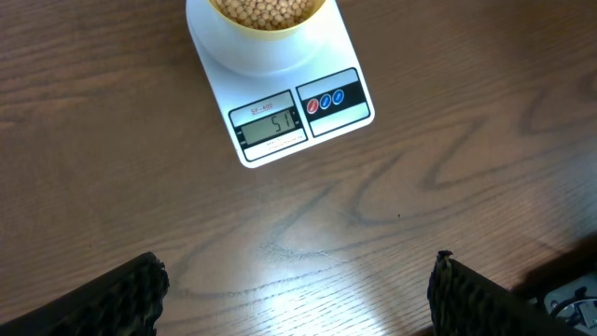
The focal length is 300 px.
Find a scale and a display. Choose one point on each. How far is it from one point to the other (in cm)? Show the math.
Scale: at (286, 82), depth ≈ 30.8 cm
Display: at (276, 122), depth ≈ 31.1 cm
Difference across the image ≈ 4.2 cm
Depth difference = 31.1 - 30.8 = 0.3 cm
Total distance = √(difference across the image² + depth difference²) = √(4.2² + 0.3²) = 4.2 cm
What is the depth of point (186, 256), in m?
0.315
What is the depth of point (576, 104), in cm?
36.8
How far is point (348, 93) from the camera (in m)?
0.318
